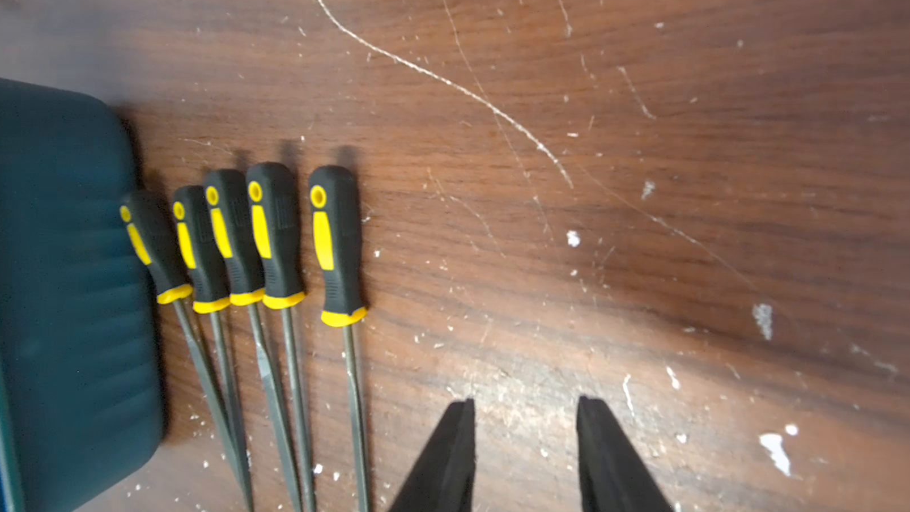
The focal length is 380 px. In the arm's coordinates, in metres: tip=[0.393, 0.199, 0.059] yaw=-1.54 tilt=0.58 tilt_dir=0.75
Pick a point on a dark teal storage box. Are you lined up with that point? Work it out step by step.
Dark teal storage box: pixel (56, 418)
Going straight down, the gripper lands at: (568, 360)
Offset right in the picture ≈ -0.257 m
Offset up in the picture ≈ -0.056 m
Picture right, in the arm's axes = (cos(yaw), sin(yaw)) = (cos(-1.54), sin(-1.54)) = (0.031, -1.000)
Picture up, in the arm's axes = (-sin(yaw), cos(yaw)) = (1.000, 0.031)
Move = offset right * picture right + offset up * picture up = -0.257 * (0.031, -1.000) + (-0.056) * (1.000, 0.031) = (-0.064, 0.255) m
Target = tip + move = (0.393, 0.199) + (-0.064, 0.255) = (0.329, 0.454) m
Distance to move = sqrt((-0.064)^2 + 0.255^2) = 0.263 m
Lined up (within 0.02 m)? 0.263 >= 0.02, so no
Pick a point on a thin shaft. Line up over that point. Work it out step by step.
Thin shaft: pixel (351, 350)
Going straight down, the gripper lands at: (568, 360)
Offset right in the picture ≈ -0.097 m
Offset up in the picture ≈ -0.012 m (measured parallel to the ground, though from here the point appears above the landing spot)
Picture right, in the arm's axes = (cos(yaw), sin(yaw)) = (cos(-1.54), sin(-1.54)) = (0.031, -1.000)
Picture up, in the arm's axes = (-sin(yaw), cos(yaw)) = (1.000, 0.031)
Move = offset right * picture right + offset up * picture up = -0.097 * (0.031, -1.000) + (-0.012) * (1.000, 0.031) = (-0.015, 0.097) m
Target = tip + move = (0.393, 0.199) + (-0.015, 0.097) = (0.378, 0.296) m
Distance to move = sqrt((-0.015)^2 + 0.097^2) = 0.098 m
Already lined up (within 0.02 m)? 0.098 >= 0.02, so no
